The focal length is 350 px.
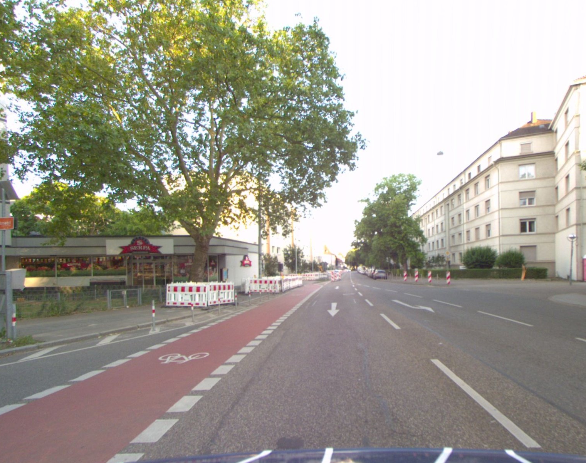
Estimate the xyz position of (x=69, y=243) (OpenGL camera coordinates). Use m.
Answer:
(-15.44, -1.02, -26.64)

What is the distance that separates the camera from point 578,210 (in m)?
27.1

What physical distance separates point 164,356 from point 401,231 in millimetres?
49925

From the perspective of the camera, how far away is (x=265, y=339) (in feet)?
28.2

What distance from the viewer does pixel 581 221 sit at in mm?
26924

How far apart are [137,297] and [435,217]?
62.5 metres

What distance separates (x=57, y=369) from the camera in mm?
6883

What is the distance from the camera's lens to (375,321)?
1061cm

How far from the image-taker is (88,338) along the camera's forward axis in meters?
9.95

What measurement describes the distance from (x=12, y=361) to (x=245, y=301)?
12968 millimetres

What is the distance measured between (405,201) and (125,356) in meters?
49.7

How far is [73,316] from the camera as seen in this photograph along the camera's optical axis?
14.5 metres

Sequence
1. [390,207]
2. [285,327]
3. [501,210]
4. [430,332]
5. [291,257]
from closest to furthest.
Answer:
[430,332] < [285,327] < [501,210] < [390,207] < [291,257]

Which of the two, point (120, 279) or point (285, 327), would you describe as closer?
point (285, 327)

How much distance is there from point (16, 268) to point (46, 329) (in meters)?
18.4

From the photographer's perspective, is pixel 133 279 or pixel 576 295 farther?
pixel 133 279

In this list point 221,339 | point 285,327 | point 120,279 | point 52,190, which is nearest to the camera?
point 221,339

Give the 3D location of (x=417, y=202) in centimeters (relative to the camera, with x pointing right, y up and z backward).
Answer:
(2168, 485, -5937)

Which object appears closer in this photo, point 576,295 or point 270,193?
point 576,295

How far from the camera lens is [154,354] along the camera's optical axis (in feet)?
25.1

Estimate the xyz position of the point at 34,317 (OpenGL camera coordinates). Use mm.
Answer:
(-9421, -3234, -13775)

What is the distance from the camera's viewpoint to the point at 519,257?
31.5 metres

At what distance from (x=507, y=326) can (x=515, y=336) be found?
153 centimetres
